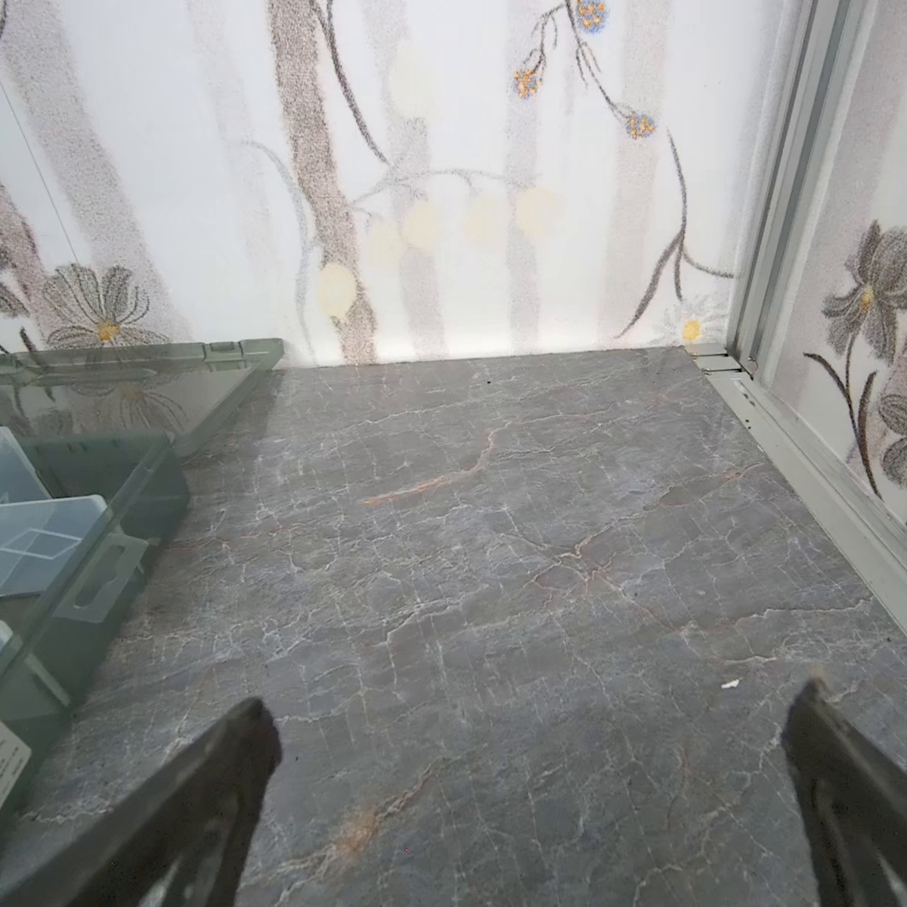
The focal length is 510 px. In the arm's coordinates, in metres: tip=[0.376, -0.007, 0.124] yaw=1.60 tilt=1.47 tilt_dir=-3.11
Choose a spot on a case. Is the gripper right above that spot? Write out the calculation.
Case: at (95, 565)
Where the gripper would land: below the image
Offset right in the image ~ -0.181 m
Offset up in the image ~ 0.103 m
Image right, in the arm's axes = (cos(yaw), sin(yaw)) = (cos(1.60), sin(1.60)) = (-0.029, 1.000)
Image up, in the arm's axes = (-sin(yaw), cos(yaw)) = (-1.000, -0.029)
Move = offset right * image right + offset up * image up = -0.181 * (-0.029, 1.000) + 0.103 * (-1.000, -0.029) = (-0.098, -0.184) m
Goal = tip + move = (0.376, -0.007) + (-0.098, -0.184) = (0.278, -0.191) m
Distance to move = sqrt((-0.098)**2 + (-0.184)**2) = 0.208 m
Lined up (within 0.02 m)? 0.208 >= 0.02, so no
